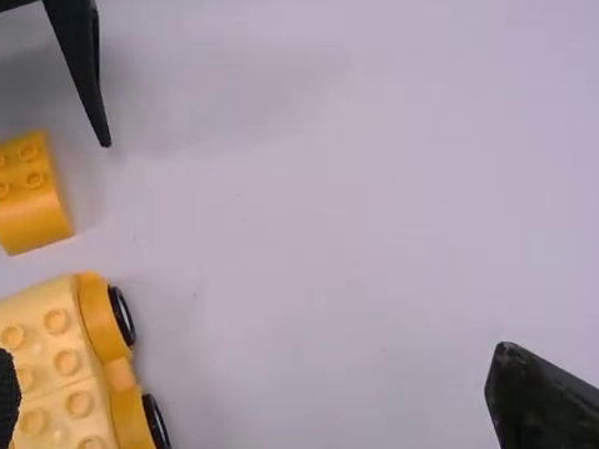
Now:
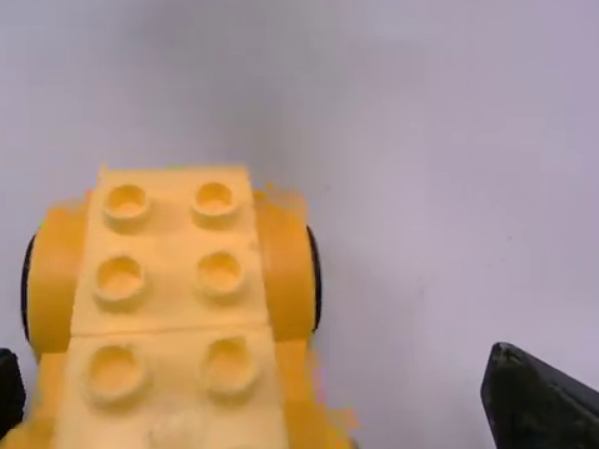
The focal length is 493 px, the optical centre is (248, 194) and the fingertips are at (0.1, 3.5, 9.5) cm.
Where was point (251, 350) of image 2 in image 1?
[86, 392]
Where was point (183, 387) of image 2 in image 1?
[60, 417]
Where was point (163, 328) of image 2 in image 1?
[45, 393]
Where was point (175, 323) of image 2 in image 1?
[51, 390]
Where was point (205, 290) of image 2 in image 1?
[61, 370]
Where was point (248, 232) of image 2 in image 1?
[75, 328]
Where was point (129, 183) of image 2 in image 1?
[9, 326]
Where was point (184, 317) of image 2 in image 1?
[54, 385]
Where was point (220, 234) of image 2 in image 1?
[62, 335]
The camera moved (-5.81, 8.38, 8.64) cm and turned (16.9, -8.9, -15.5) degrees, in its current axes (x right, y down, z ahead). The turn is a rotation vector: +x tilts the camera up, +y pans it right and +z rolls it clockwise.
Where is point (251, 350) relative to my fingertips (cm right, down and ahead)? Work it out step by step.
In image 1: (86, 392)
Lens distortion: small
With the camera's turn undone = (86, 392) rotated by (-16.9, 8.9, 15.5) degrees = (75, 521)
Disparity in x = 75 - 251 = -176 px
Pixels from centre = 75 - 248 = -173 px
Depth = (focal length * move right - pixels from centre * move ahead) / disparity = (493 * (-5.81) - (-173) * 8.64) / (-176) = (-2864.33 - (-1494.72)) / (-176) = -1369.61 / (-176) = 7.8 cm
Right of the camera = (x - centre x) * depth / focal length = (251 - 248) * 7.8 / 493 = 0.0 cm
Down from the camera = (y - centre y) * depth / focal length = (350 - 194) * 7.8 / 493 = 2.5 cm
From the fingertips = (right, down, depth) - fingertips = (0.0, 2.5, 7.8) - (0.1, 3.5, 9.5) = (-0.1, -1.0, -1.7) cm
Would the fingertips close on that exact spot? maybe
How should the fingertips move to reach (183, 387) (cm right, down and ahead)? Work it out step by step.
In image 1: (60, 417)
Lens distortion: small
With the camera's turn undone = (60, 417) rotated by (-16.9, 8.9, 15.5) degrees = (39, 541)
Disparity in y = 541 - 387 = 154 px
Pixels from centre = 541 - 194 = 347 px
Depth = (focal length * move down - pixels from centre * move ahead) / disparity = (493 * 8.38 - 347 * 8.64) / 154 = (4131.34 - 2998.08) / 154 = 1133.26 / 154 = 7.4 cm
Right of the camera = (x - centre x) * depth / focal length = (183 - 248) * 7.4 / 493 = -1.0 cm
Down from the camera = (y - centre y) * depth / focal length = (387 - 194) * 7.4 / 493 = 2.9 cm
From the fingertips = (right, down, depth) - fingertips = (-1.0, 2.9, 7.4) - (0.1, 3.5, 9.5) = (-1.1, -0.6, -2.1) cm
Would the fingertips close on that exact spot? maybe
